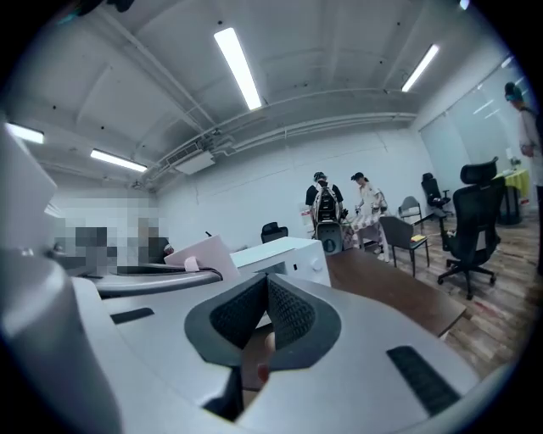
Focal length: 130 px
Question: farther from camera: the spot at <201, 118> or the microwave near <285, 254>?
Answer: the spot at <201, 118>

Question: Which one's nearer, the spot at <272, 100> or the spot at <296, 269>?
Answer: the spot at <296, 269>

Question: How far off is the microwave near <285, 254> from the spot at <166, 180>?
Answer: 440 centimeters

